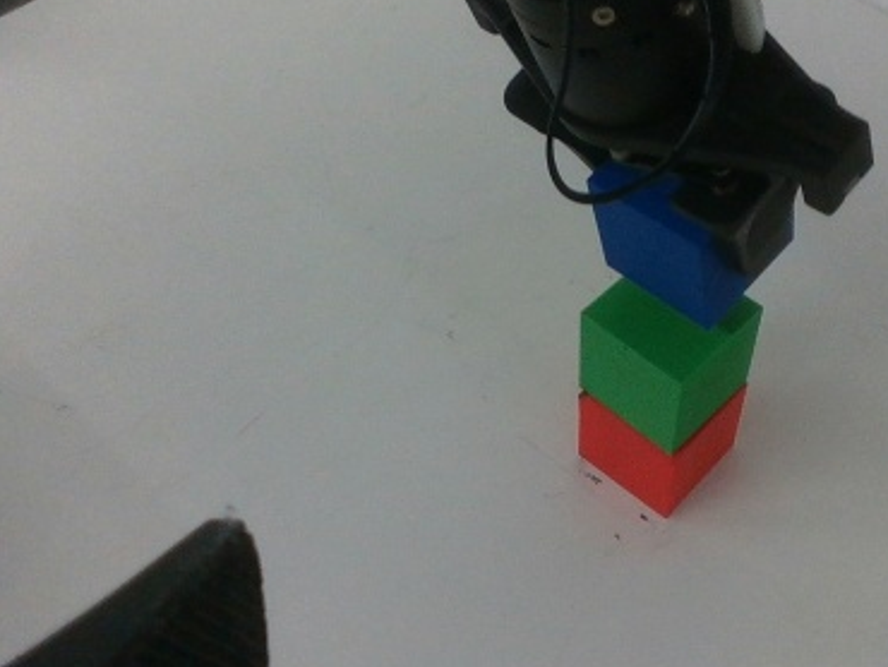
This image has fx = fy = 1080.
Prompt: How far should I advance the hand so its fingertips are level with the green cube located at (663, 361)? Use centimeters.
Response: 26.7

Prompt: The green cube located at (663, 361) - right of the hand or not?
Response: yes

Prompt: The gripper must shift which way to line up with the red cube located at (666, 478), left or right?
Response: right

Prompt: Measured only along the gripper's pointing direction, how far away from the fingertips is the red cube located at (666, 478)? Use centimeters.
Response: 30.2

